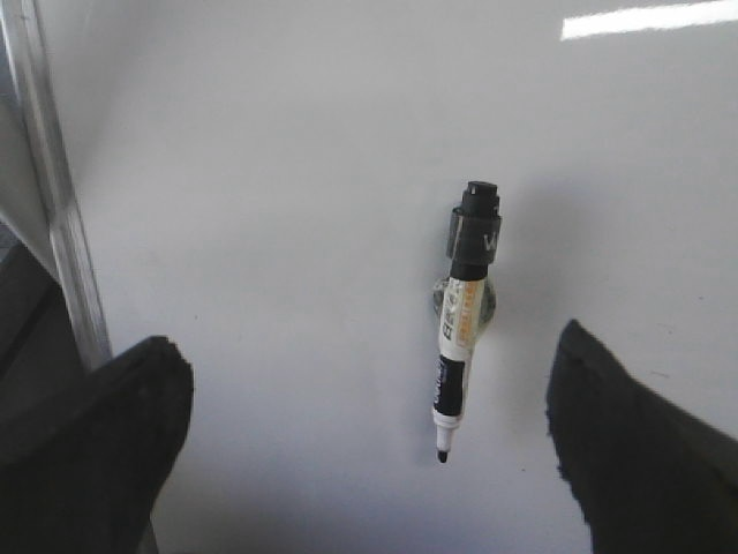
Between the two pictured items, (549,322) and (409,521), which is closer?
(549,322)

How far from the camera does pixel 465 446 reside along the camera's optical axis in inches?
11.85

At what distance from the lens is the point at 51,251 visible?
0.31 meters

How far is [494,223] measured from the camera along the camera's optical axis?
0.24 meters

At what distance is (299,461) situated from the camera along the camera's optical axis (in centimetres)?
32.6

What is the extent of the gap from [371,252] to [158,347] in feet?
0.60

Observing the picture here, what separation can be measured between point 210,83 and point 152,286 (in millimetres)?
114

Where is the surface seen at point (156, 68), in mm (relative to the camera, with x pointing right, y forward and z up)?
(-104, 278, 89)

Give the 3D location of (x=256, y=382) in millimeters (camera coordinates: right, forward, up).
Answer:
(-63, 316, -73)

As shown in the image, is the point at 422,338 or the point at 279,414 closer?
the point at 422,338

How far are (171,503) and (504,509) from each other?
0.20m

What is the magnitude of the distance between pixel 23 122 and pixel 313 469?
0.795ft

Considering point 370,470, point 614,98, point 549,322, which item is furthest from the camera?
point 370,470

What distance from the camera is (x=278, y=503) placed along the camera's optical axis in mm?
338

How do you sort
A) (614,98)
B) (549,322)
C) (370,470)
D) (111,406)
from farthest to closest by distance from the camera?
1. (370,470)
2. (549,322)
3. (614,98)
4. (111,406)

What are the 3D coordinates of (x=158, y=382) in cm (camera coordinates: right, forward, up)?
(-3.8, 10.2, -2.3)

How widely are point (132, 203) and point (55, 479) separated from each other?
245 millimetres

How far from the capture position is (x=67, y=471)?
0.08 meters

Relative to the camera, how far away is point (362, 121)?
26.5 centimetres

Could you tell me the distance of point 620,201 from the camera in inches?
9.91

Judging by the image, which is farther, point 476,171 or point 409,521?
point 409,521

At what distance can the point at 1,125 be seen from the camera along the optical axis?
0.28 m
